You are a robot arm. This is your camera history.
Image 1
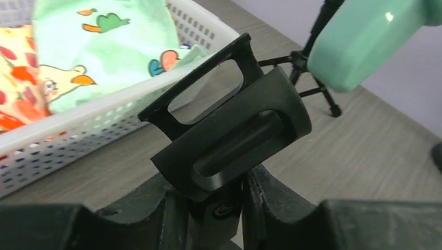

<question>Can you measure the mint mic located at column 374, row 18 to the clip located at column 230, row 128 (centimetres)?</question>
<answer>5.4 centimetres</answer>
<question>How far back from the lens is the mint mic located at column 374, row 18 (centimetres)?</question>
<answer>8.8 centimetres</answer>
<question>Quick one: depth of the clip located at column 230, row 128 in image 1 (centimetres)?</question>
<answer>8.5 centimetres</answer>
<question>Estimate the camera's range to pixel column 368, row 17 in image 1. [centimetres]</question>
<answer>8.9 centimetres</answer>
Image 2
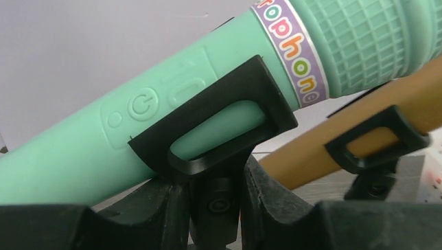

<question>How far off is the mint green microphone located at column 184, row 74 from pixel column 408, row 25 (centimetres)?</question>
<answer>5.7 centimetres</answer>
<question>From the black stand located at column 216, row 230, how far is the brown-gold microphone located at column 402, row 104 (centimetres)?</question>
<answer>11.5 centimetres</answer>
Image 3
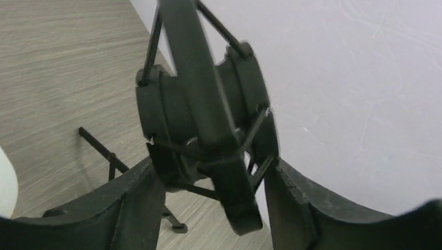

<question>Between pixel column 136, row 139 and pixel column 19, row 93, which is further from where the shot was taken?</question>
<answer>Pixel column 136, row 139</answer>
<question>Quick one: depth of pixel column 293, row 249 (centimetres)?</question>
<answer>9.3 centimetres</answer>
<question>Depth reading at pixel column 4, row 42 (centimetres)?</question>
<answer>30.9 centimetres</answer>
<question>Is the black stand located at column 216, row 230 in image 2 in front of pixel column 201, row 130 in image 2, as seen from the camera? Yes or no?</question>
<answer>No</answer>
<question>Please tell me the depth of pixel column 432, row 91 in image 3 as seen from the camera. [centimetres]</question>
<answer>34.1 centimetres</answer>
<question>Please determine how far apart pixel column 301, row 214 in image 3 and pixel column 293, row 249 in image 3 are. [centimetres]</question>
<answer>1.7 centimetres</answer>
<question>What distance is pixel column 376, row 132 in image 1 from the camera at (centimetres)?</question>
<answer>48.2 centimetres</answer>
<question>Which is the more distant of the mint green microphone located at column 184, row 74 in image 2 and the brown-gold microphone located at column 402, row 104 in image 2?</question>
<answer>The brown-gold microphone</answer>
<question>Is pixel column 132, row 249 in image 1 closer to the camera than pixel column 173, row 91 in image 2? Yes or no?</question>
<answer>Yes</answer>
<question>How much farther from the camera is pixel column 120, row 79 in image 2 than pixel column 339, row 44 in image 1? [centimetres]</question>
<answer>25.4 centimetres</answer>
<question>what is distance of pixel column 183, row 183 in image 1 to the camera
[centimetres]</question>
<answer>8.9 centimetres</answer>
